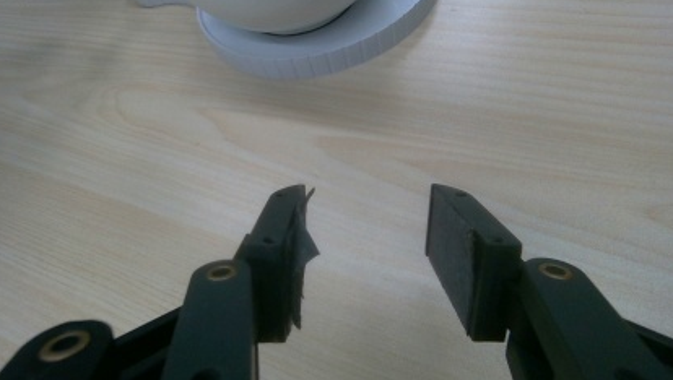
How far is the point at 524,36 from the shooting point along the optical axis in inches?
7.52

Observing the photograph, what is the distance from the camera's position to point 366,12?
0.669ft

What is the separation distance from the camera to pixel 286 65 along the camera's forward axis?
20.4 centimetres

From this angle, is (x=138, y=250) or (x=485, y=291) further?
(x=138, y=250)

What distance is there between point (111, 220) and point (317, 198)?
115 mm

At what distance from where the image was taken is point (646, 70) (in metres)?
0.166

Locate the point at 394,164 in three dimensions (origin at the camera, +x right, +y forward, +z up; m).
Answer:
(0.028, 0.170, 0.012)

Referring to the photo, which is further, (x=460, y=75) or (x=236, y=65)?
(x=236, y=65)

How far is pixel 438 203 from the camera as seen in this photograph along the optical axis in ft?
0.315

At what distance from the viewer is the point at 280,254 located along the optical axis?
0.241 feet

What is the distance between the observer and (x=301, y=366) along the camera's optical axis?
13.6 centimetres

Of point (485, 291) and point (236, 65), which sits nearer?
point (485, 291)

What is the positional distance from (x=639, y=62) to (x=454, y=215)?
6.25 inches

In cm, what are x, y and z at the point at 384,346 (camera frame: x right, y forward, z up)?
(1.8, 13.3, -5.9)

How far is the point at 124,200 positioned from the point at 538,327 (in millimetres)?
202

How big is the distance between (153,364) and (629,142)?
0.189 metres

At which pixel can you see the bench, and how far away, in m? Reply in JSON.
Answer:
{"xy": [521, 116], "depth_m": 0.168}

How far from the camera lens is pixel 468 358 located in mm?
126
